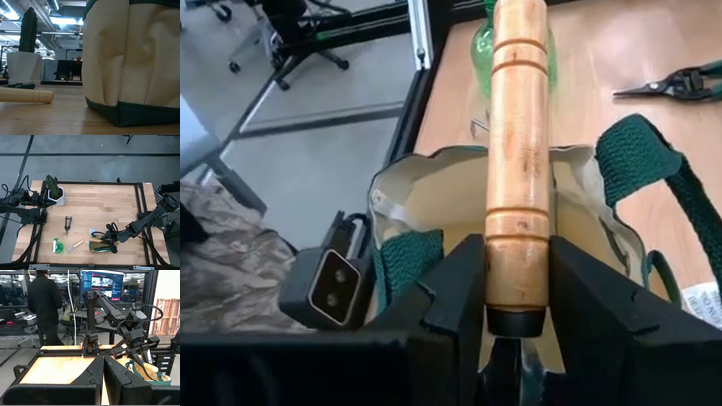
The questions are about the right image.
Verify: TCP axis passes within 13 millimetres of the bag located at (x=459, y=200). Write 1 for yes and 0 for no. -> 0
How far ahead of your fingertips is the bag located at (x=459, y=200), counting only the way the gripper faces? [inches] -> 2.8 inches
